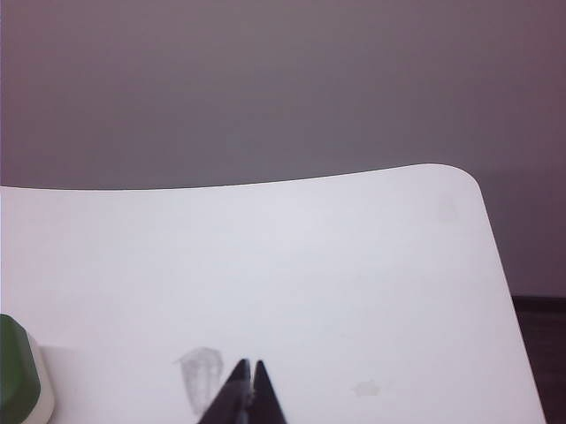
Q1. How much lateral travel brings the tool tip in line with the foam mahjong at x=18, y=372?
[A] right by 18.3 centimetres [B] left by 18.3 centimetres
A1. [B]

Q2. By how much should the gripper move forward to bring its tips level with the foam mahjong at x=18, y=372?
[A] 5.3 centimetres [B] 2.4 centimetres [C] 1.1 centimetres [D] 11.5 centimetres
A2. [D]

Q3. Robot, how far up or down in your own frame do you need to shift to line up with the foam mahjong at x=18, y=372?
[A] up by 16.2 centimetres [B] down by 16.2 centimetres
A3. [B]

